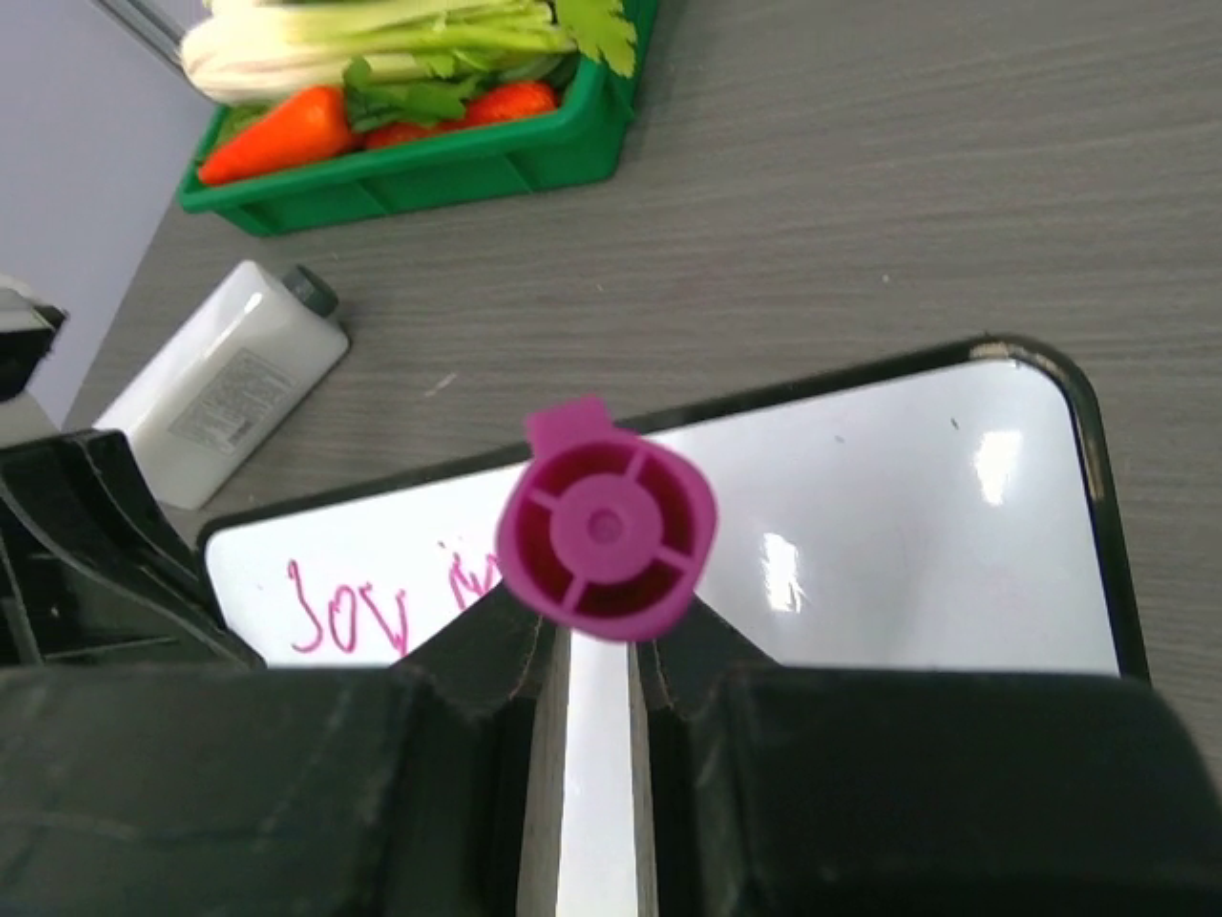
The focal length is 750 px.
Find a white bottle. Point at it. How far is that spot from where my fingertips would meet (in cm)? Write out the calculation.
Where the fingertips would meet: pixel (599, 548), depth ≈ 14.9 cm
White bottle: pixel (260, 342), depth ≈ 45.6 cm
Forward = object depth − fingertip depth = 45.6 − 14.9 = 30.7 cm
Right of the fingertips ≈ -21.4 cm
Down from the fingertips ≈ -8.8 cm
Total distance = √(forward² + right² + down²) = √(30.7² + (-21.4)² + (-8.8)²) = 38.4 cm
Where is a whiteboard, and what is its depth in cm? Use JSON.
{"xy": [905, 526], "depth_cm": 17.9}
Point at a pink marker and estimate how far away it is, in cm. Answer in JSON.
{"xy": [608, 520], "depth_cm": 6.1}
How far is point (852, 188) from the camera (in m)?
0.36
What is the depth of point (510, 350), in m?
0.43
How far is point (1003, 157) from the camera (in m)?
0.33
